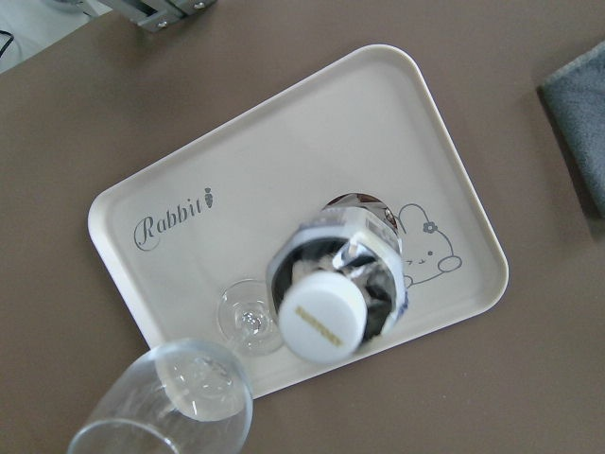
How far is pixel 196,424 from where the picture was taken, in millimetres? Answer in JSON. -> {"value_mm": 226}
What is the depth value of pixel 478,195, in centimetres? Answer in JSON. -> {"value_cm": 33.9}
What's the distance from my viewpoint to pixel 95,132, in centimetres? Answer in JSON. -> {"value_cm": 38.9}
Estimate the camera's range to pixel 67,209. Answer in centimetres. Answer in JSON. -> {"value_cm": 40.7}
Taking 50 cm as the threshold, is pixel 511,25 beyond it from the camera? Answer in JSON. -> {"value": false}
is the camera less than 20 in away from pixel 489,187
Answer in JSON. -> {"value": true}
